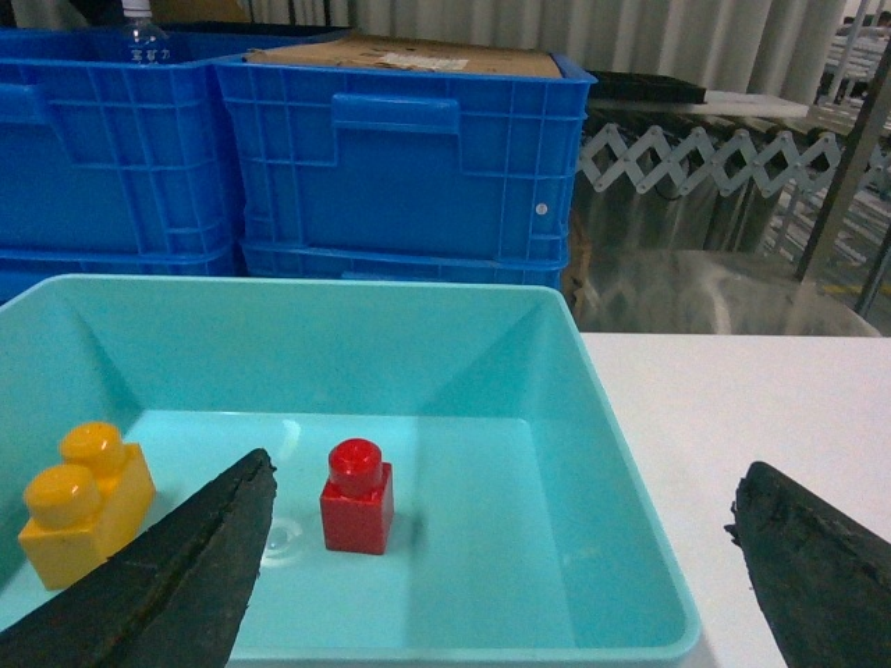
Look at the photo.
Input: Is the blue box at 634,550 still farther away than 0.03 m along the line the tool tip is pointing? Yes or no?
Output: yes
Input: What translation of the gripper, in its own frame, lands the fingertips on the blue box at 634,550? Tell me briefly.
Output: Shift 0.052 m right, 0.086 m down and 0.055 m forward.
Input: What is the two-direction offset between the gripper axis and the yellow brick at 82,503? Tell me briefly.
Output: Slide 0.175 m left and 0.113 m down.
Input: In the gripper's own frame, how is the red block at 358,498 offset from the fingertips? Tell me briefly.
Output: It's 0.057 m left, 0.128 m down and 0.119 m forward.
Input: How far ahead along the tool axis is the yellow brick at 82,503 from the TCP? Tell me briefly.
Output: Approx. 0.099 m.
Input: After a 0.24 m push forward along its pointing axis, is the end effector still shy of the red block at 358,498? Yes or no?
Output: no
